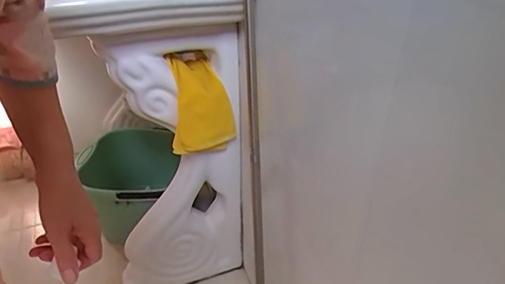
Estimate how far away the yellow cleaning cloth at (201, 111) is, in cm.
87.9
